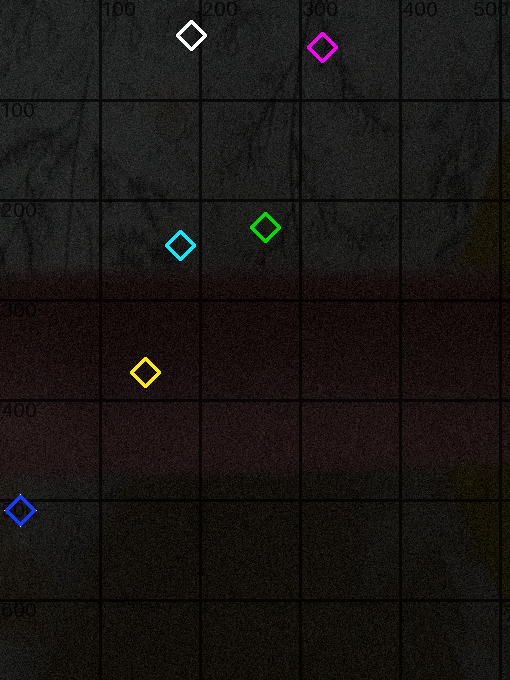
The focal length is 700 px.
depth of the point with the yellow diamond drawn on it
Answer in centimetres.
About 4.2 cm.
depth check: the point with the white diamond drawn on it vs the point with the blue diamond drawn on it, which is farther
The point with the blue diamond drawn on it.
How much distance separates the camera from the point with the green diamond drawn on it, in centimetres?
About 20.4 cm.
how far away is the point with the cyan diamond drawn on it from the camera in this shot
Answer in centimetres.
About 20.7 cm.
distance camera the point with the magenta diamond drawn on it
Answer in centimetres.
About 19.1 cm.
